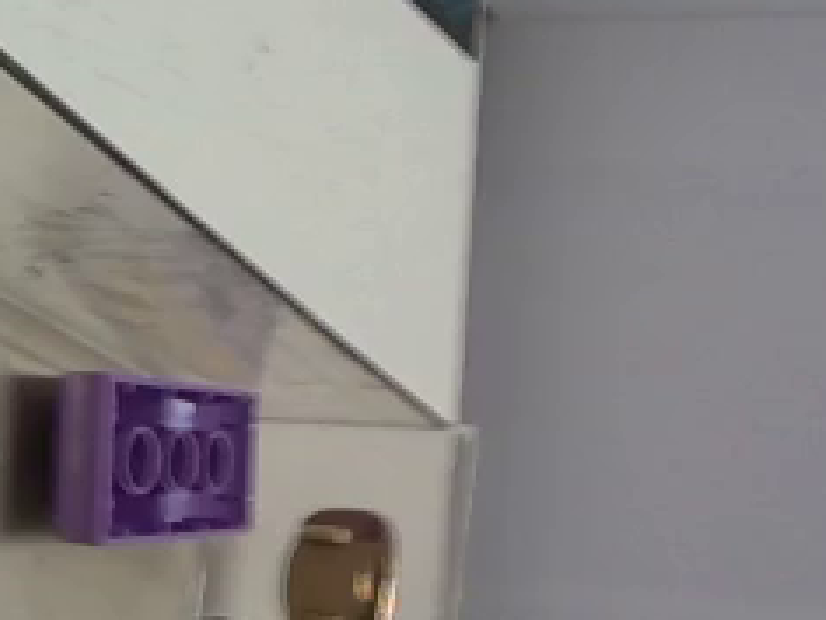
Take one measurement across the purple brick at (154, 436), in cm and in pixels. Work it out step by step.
Physical size ≈ 3.2 cm
Edge pixels: (154, 380), (154, 541)
Apparent size = 541 − 380 = 161 px
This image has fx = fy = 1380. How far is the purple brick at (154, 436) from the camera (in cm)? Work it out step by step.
Distance = focal length × physical size / apparent size = 1380 × 3.2 / 161 = 27.4 cm
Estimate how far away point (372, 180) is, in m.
0.432
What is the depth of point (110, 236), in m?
0.213
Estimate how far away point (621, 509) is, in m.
0.583
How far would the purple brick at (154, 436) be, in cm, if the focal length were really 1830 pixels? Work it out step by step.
Distance = focal length × physical size / apparent size = 1830 × 3.2 / 161 = 36.4 cm
